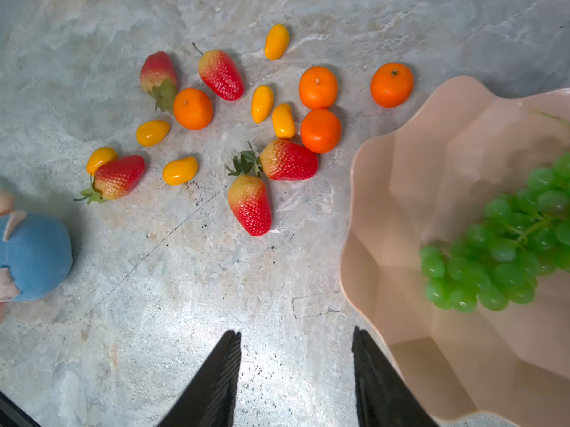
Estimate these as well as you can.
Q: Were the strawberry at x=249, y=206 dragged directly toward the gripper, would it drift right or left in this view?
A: right
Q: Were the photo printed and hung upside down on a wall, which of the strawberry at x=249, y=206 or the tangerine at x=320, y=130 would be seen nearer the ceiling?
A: the strawberry
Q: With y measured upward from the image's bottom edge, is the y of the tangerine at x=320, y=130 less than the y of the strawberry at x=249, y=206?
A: no
